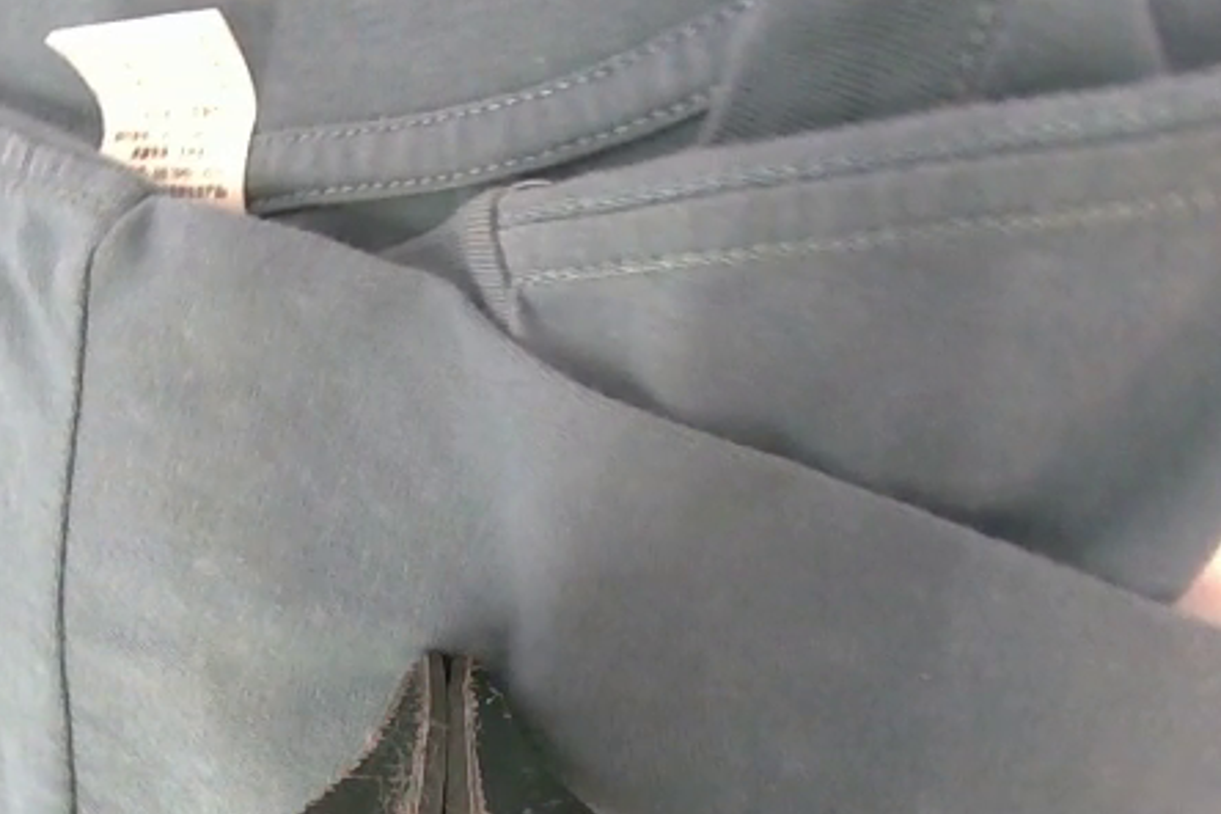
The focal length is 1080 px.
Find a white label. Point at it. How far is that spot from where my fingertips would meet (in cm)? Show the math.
Where the fingertips would meet: pixel (448, 692), depth ≈ 14.9 cm
White label: pixel (171, 83), depth ≈ 14.9 cm
Forward = object depth - fingertip depth = 14.9 - 14.9 = 0.0 cm
Right of the fingertips ≈ -3.8 cm
Down from the fingertips ≈ -8.4 cm
Straight-line distance = √(forward² + right² + down²) = √(0.0² + (-3.8)² + (-8.4)²) = 9.2 cm
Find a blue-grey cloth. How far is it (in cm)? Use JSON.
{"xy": [763, 312], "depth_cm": 12.1}
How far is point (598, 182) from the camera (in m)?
0.125
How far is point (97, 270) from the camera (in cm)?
14.9
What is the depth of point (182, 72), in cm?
14.8
